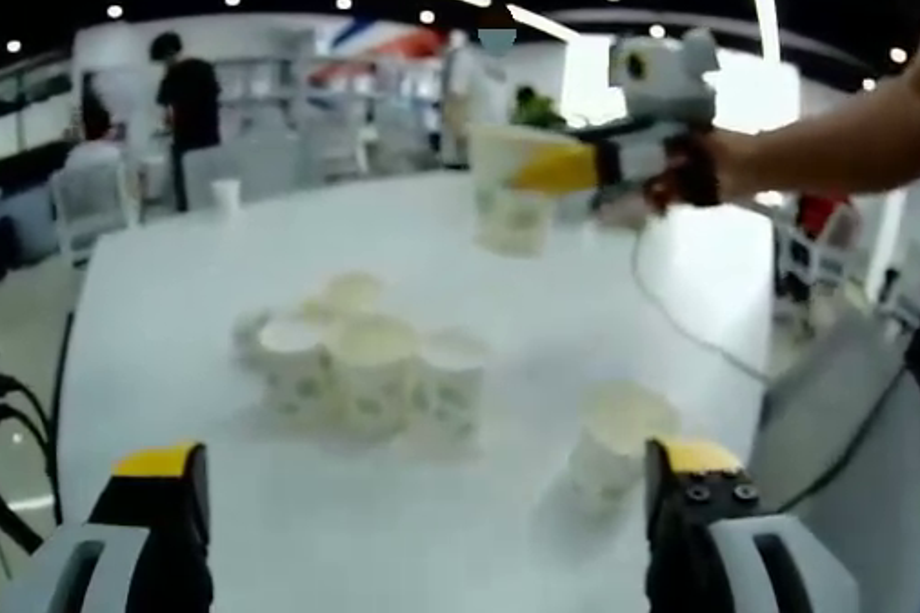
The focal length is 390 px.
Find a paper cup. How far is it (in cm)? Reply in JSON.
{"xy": [373, 348], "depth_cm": 28.6}
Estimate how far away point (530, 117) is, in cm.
84.9
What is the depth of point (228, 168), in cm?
100.5
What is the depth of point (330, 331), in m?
0.302
